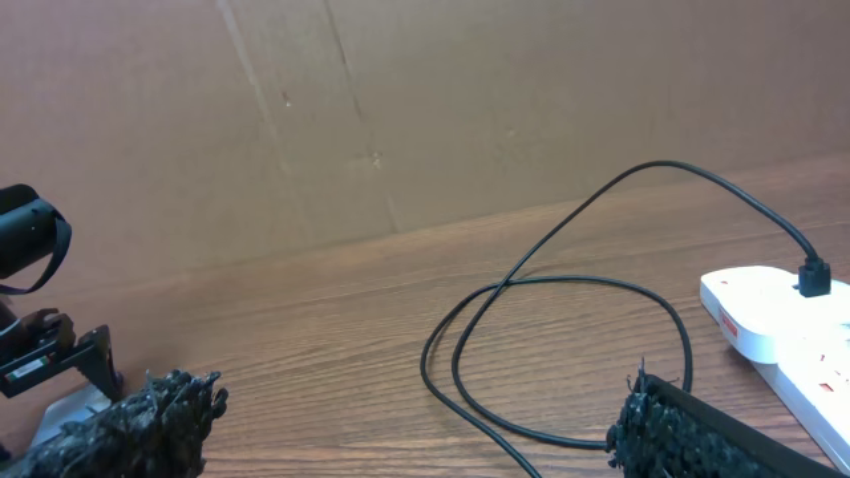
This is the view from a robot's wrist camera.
Q1. how far do the fingers have to go forward to get to the white power strip seen at (786,329)
A1. 14.0 centimetres

Q2. How much left-right adjustment before the fingers are lined up with the plug?
A2. Right by 23.6 centimetres

Q3. Forward distance along the tool axis, fingertips to the plug?
A3. 15.3 centimetres

Q4. I need to line up with the white power strip seen at (786,329). How far sideways?
A4. Right by 21.9 centimetres

